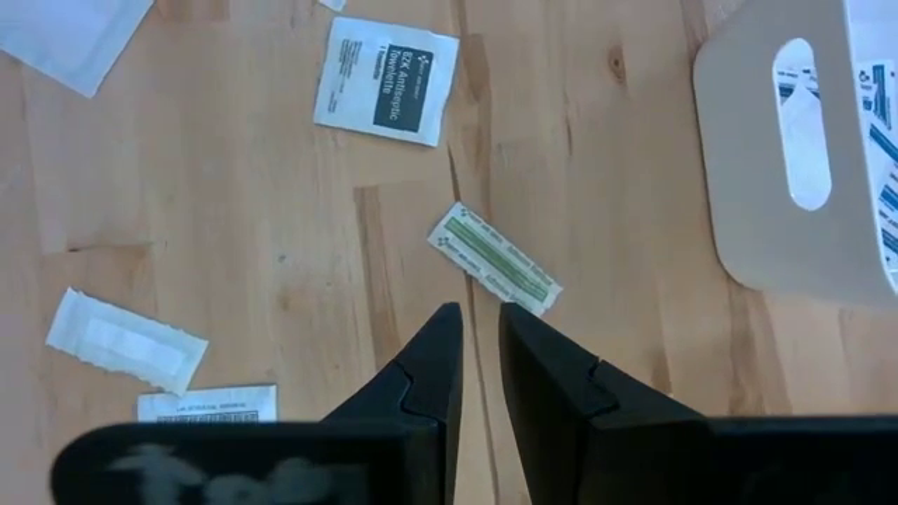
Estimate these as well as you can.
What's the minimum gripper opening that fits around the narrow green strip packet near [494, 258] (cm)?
2.2 centimeters
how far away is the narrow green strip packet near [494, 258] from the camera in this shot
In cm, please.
20.2 centimeters
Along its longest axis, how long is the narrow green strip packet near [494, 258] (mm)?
62 millimeters
